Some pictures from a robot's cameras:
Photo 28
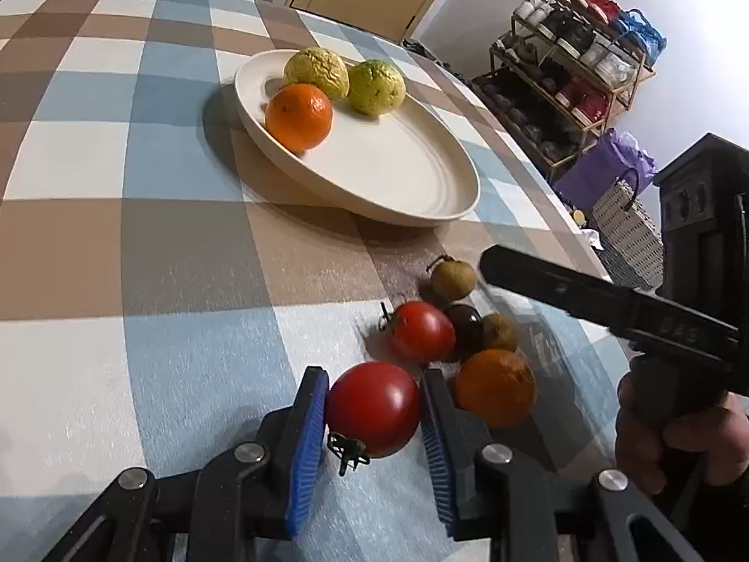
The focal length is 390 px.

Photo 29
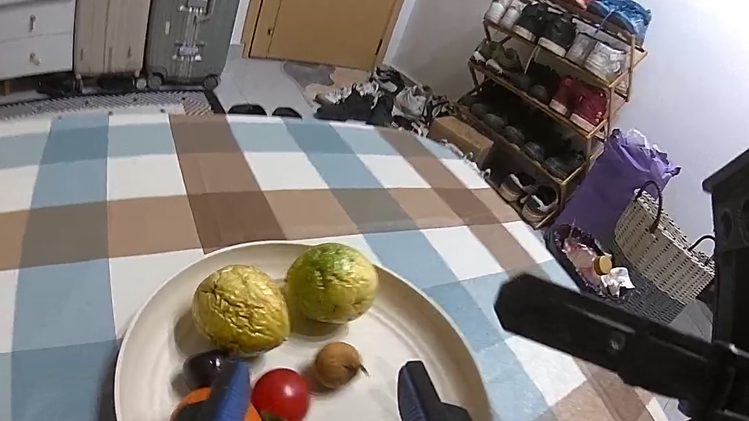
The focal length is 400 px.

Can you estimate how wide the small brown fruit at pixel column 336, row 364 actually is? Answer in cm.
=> 2.9 centimeters
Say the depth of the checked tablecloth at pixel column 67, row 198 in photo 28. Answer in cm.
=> 13.8 centimeters
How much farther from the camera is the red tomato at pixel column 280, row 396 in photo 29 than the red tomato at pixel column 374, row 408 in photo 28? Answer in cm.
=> 6.6 centimeters
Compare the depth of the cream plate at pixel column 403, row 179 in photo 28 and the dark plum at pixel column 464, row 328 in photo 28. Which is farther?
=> The cream plate
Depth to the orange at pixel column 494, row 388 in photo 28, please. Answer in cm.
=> 16.7 centimeters
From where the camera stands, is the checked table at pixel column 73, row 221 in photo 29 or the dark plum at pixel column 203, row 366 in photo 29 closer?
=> The dark plum
